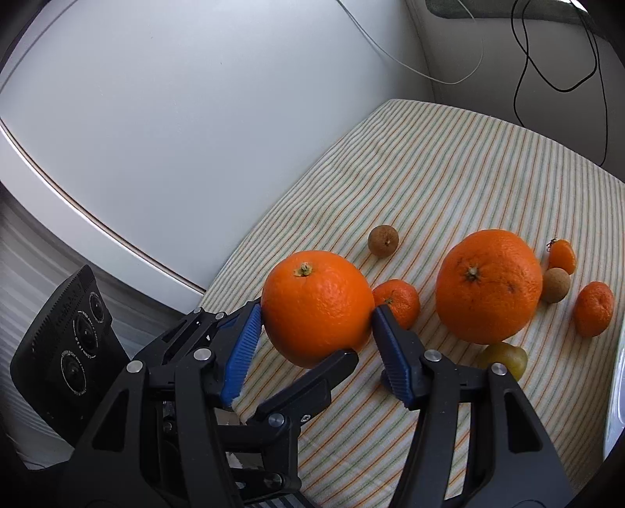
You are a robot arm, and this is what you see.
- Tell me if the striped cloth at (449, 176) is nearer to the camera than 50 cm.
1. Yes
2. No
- 1
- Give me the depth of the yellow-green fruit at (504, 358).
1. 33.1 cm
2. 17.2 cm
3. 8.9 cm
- 3
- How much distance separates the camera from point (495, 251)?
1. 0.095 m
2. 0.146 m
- 1
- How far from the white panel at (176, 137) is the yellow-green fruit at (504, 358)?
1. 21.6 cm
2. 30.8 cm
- 2
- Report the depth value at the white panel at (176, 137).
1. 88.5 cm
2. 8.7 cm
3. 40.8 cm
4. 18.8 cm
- 4
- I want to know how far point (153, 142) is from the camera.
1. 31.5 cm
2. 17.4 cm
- 2
